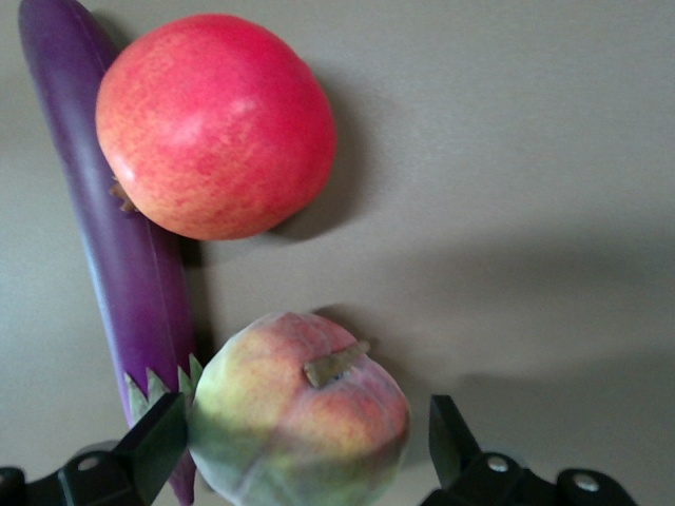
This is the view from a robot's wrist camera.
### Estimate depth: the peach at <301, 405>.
0.133 m

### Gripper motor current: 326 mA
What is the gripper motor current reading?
326 mA

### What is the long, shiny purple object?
It looks like an eggplant, possibly an artificial one.

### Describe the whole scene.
A long purple eggplant, a round pinkish-red fruit and a yellow, green and pink fruit with a stubby brown stem lie on a plain grey surface. Two black gripper fingers reach in at the bottom, and soft shadows fall to the right.

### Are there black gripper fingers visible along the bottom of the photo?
Yes, two black gripper fingers come in along the bottom edge.

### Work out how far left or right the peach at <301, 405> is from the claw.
0.002 m to the left

